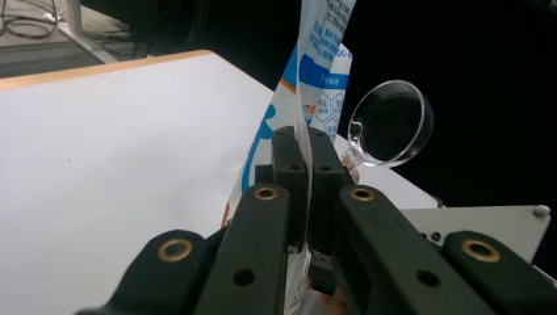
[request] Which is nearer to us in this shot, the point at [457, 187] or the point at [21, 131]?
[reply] The point at [21, 131].
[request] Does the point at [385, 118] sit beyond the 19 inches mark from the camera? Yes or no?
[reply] No.
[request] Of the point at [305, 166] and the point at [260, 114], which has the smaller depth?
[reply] The point at [305, 166].
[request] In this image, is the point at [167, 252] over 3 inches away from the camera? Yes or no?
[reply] No.
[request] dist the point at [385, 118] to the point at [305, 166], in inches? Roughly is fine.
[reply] 8 inches.
